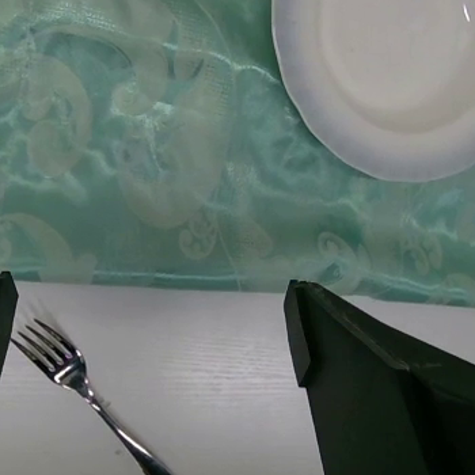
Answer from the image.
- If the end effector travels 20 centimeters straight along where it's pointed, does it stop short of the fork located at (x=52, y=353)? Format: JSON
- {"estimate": false}
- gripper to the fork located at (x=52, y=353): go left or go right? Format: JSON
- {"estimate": "left"}
